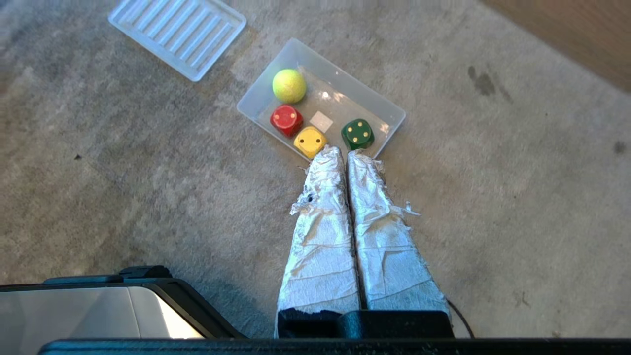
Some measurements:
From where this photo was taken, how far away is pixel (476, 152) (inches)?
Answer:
24.6 inches from the camera.
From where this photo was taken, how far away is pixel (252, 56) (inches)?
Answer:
27.0 inches from the camera.
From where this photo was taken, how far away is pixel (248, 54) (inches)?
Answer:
27.1 inches from the camera.
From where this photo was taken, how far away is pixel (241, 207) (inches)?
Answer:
24.8 inches from the camera.
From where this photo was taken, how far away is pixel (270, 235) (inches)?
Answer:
24.3 inches from the camera.
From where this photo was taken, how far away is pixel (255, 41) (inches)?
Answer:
27.3 inches from the camera.
